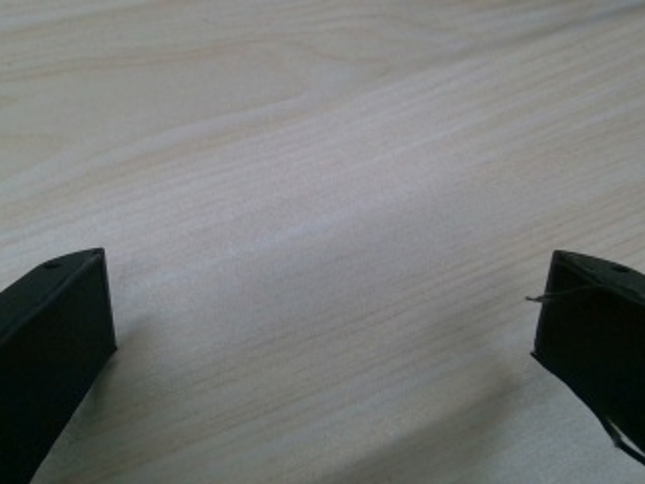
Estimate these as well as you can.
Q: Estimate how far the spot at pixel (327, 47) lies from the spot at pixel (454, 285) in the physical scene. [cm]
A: approximately 9.2 cm
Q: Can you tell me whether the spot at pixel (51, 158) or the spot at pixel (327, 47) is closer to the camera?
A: the spot at pixel (51, 158)
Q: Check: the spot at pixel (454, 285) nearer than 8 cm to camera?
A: no
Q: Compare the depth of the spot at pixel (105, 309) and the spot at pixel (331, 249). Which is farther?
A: the spot at pixel (331, 249)
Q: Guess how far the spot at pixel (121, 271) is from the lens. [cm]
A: approximately 10.4 cm
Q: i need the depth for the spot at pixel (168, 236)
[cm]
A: approximately 11.0 cm
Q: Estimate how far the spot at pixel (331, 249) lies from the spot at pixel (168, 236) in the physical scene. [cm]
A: approximately 4.2 cm
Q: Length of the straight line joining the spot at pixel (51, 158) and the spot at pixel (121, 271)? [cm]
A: approximately 4.2 cm
